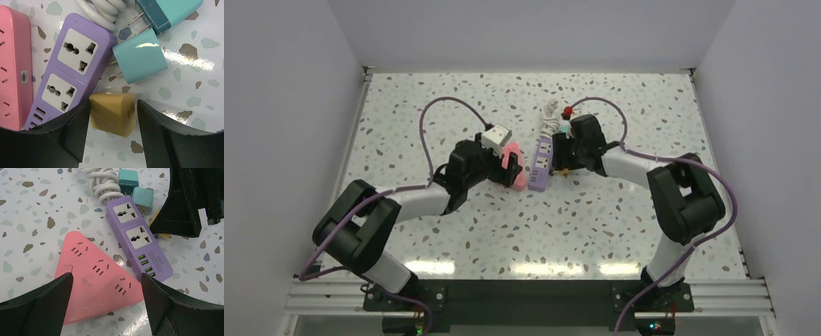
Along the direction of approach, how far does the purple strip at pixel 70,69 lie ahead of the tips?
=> 0.018 m
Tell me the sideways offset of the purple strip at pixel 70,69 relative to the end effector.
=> 0.043 m to the left
